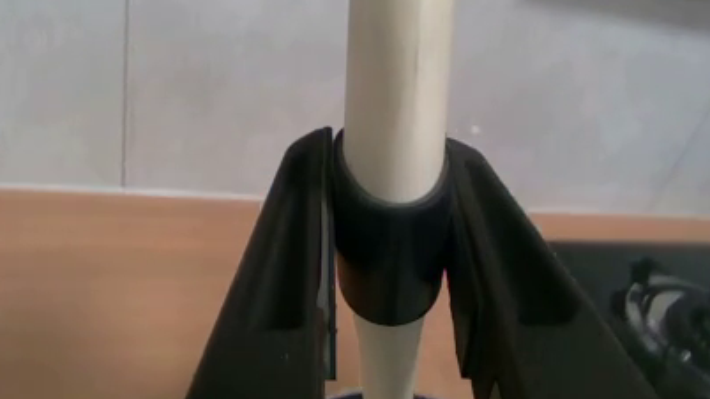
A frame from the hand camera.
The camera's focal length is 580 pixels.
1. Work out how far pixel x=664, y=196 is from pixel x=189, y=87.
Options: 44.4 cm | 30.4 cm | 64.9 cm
64.9 cm
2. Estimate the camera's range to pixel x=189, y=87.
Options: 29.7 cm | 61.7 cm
61.7 cm
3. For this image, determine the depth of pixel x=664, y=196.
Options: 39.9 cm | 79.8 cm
79.8 cm
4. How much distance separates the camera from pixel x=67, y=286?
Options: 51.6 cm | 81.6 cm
51.6 cm
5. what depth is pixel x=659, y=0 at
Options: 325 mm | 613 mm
613 mm
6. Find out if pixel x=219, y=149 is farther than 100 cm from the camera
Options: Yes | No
No
